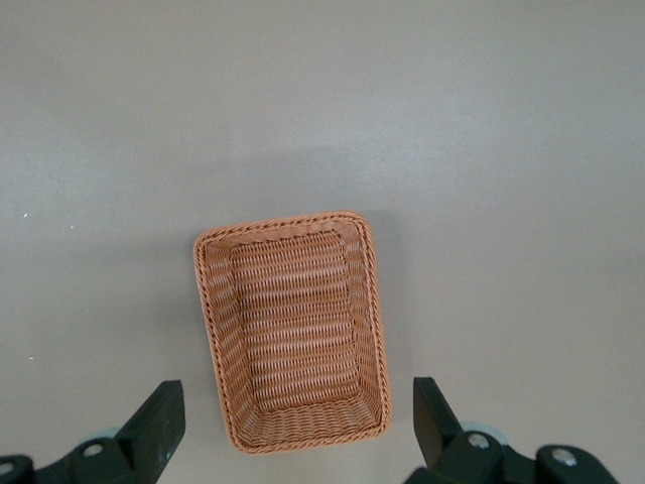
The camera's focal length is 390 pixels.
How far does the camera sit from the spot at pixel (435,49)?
Roughly 55.0 cm from the viewpoint.

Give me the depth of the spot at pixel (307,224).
The camera is 53.9 cm from the spot at pixel (307,224).

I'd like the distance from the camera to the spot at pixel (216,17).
I'd say 54.1 cm.

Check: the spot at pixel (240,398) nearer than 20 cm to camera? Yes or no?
No.

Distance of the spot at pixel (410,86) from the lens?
Looks like 55.6 cm.

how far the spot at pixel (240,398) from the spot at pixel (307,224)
approx 27.6 cm

